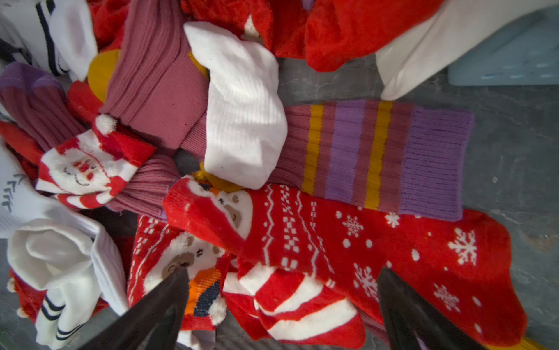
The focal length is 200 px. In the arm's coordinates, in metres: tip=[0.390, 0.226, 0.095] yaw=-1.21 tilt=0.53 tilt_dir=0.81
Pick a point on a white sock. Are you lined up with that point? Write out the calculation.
White sock: pixel (247, 124)
Spot straight below the gripper: (286, 272)
Offset right in the picture ≈ -0.039 m
Offset up in the picture ≈ 0.083 m
Picture right, in the arm's axes = (cos(yaw), sin(yaw)) = (cos(-1.21), sin(-1.21)) = (0.353, -0.936)
Picture up, in the arm's axes = (-sin(yaw), cos(yaw)) = (0.936, 0.353)
Move = offset right × picture right + offset up × picture up = -0.039 × (0.353, -0.936) + 0.083 × (0.936, 0.353) = (0.064, 0.066) m
Target = tip + move = (0.390, 0.226) + (0.064, 0.066) = (0.454, 0.292) m
Length of the move = √(0.064² + 0.066²) = 0.092 m
Lined up (within 0.02 m)? 0.092 ≥ 0.02, so no
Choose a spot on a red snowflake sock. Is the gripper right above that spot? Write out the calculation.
Red snowflake sock: pixel (332, 241)
Spot straight below the gripper: (286, 272)
Offset right in the picture ≈ 0.024 m
Offset up in the picture ≈ 0.002 m
Picture right, in the arm's axes = (cos(yaw), sin(yaw)) = (cos(-1.21), sin(-1.21)) = (0.353, -0.936)
Picture up, in the arm's axes = (-sin(yaw), cos(yaw)) = (0.936, 0.353)
Move = offset right × picture right + offset up × picture up = 0.024 × (0.353, -0.936) + 0.002 × (0.936, 0.353) = (0.010, -0.022) m
Target = tip + move = (0.390, 0.226) + (0.010, -0.022) = (0.400, 0.204) m
Length of the move = √(0.010² + (-0.022)²) = 0.024 m
Lined up (within 0.02 m)? 0.024 ≥ 0.02, so no
